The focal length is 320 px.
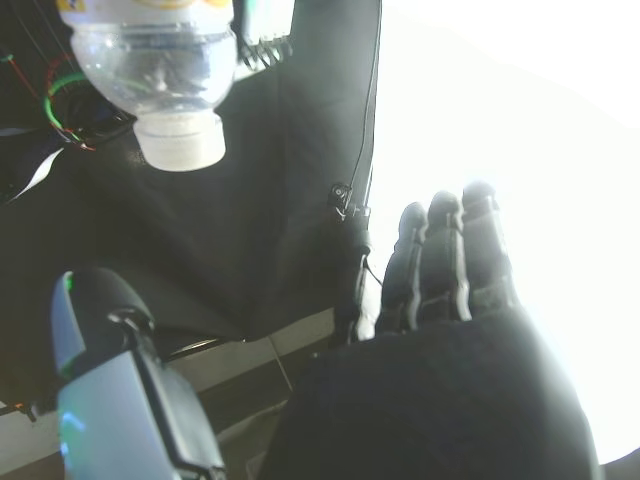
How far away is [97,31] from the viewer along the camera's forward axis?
9.7 centimetres

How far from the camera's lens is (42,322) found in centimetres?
68.7

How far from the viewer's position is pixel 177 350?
925 millimetres
